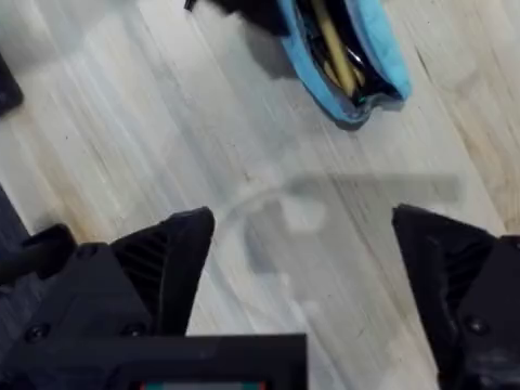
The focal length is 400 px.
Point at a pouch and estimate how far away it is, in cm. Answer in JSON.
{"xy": [356, 15], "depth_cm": 31.0}
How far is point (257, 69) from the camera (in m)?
0.40
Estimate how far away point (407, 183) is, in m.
0.41
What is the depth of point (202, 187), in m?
0.41
